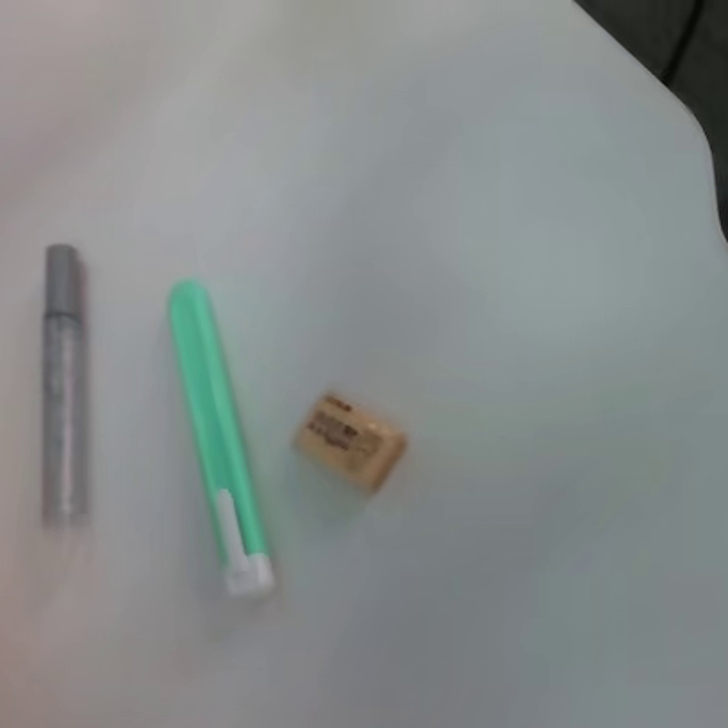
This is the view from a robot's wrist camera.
the eraser @ (357, 445) camera range = 35.6 cm
the eraser @ (357, 445) est. width = 2.2 cm
